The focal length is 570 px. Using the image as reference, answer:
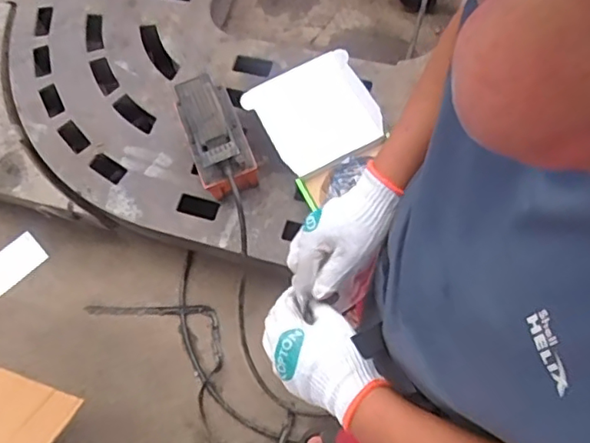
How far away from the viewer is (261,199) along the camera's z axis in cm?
142.1

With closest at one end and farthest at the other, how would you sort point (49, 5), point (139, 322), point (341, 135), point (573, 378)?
point (573, 378)
point (341, 135)
point (139, 322)
point (49, 5)

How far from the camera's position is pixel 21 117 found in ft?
5.12

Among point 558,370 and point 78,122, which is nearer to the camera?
point 558,370

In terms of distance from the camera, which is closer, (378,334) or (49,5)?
(378,334)

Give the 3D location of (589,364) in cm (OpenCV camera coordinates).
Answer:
(14.4, 7.0, 27.8)

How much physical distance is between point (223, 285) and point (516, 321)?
1.27 meters

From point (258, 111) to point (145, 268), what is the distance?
541 millimetres

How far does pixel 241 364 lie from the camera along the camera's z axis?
4.855 feet

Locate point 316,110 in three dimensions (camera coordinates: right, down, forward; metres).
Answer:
(0.053, -0.279, 1.425)

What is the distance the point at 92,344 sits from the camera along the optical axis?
4.939 ft

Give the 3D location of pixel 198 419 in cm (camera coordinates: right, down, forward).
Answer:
(-24.3, 49.9, 142.9)

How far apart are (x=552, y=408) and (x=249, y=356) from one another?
1.20 m

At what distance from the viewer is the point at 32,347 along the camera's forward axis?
1503mm

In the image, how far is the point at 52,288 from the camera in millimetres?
1577

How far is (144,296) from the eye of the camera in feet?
5.10

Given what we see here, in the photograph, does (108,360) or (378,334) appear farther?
(108,360)

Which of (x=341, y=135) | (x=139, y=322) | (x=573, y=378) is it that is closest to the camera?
(x=573, y=378)

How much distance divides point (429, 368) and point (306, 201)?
0.92 metres

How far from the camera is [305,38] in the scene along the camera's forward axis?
180.0 cm

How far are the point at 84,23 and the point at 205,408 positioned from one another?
116.7 cm

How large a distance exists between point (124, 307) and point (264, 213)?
0.49 meters

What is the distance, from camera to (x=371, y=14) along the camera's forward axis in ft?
5.96
